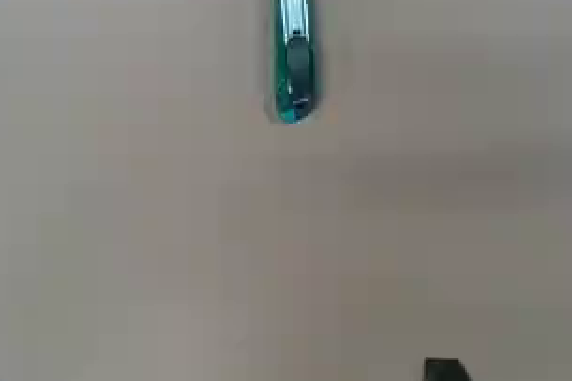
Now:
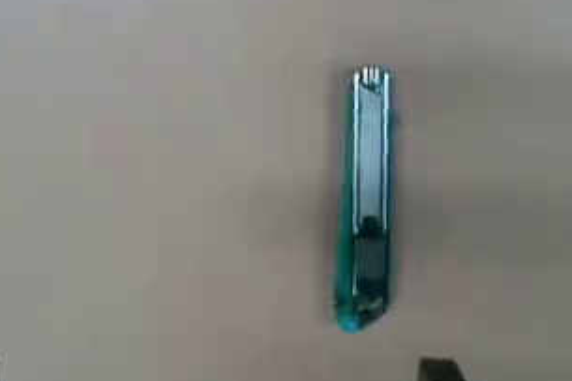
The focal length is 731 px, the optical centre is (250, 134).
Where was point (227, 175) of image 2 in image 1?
[186, 11]
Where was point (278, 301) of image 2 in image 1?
[234, 107]
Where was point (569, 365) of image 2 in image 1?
[460, 137]
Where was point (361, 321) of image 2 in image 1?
[297, 114]
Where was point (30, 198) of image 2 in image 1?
[36, 42]
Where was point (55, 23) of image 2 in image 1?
out of view
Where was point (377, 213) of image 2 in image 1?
[301, 27]
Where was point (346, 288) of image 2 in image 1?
[282, 88]
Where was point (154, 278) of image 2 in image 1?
[137, 97]
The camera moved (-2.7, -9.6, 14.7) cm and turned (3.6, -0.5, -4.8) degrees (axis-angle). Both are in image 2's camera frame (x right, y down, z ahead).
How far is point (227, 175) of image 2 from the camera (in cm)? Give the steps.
Match in image 1: (186, 11)
Lens distortion: small
Corrected for the turn = (186, 11) rotated by (-3.6, 0.5, 4.8) degrees = (201, 53)
Parallax in y = 53 − 175 = -122 px
Pixels from centre = 53 − 134 = -81 px
Depth = (focal length × move down − pixels from centre × move ahead) ÷ parallax = (731 × (-9.6) − (-81) × 14.7) ÷ (-122) = (-7017.6 − (-1190.7)) ÷ (-122) = -5826.9 ÷ (-122) = 47.8 cm
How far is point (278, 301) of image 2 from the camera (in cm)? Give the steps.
Match in image 1: (234, 107)
Lens distortion: small
Corrected for the turn = (234, 107) rotated by (-3.6, 0.5, 4.8) degrees = (241, 152)
Parallax in y = 152 − 301 = -149 px
Pixels from centre = 152 − 134 = 18 px
Depth = (focal length × move down − pixels from centre × move ahead) ÷ parallax = (731 × (-9.6) − 18 × 14.7) ÷ (-149) = (-7017.6 − 264.6) ÷ (-149) = -7282.2 ÷ (-149) = 48.9 cm
